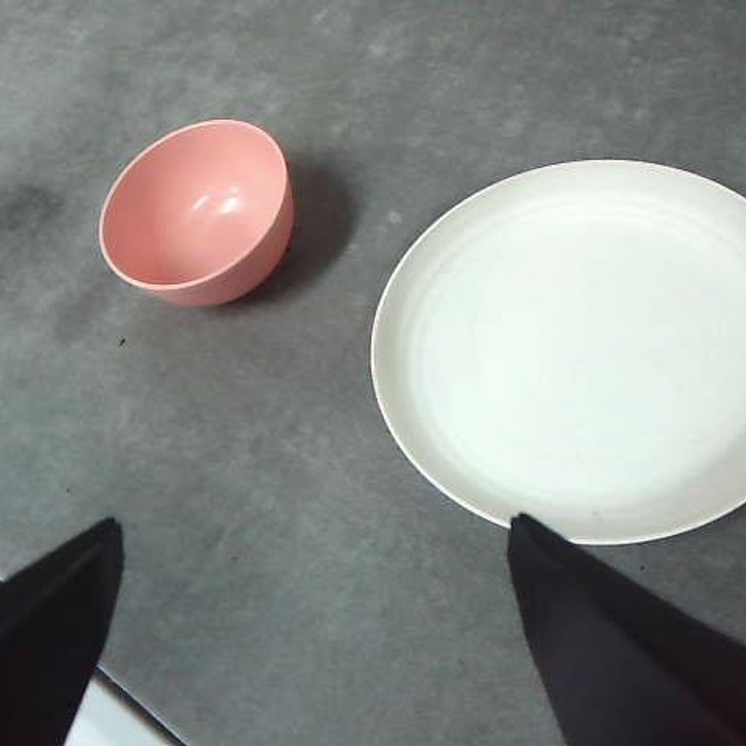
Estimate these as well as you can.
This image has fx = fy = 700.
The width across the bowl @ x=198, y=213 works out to 12cm.
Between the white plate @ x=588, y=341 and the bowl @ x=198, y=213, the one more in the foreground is the white plate.
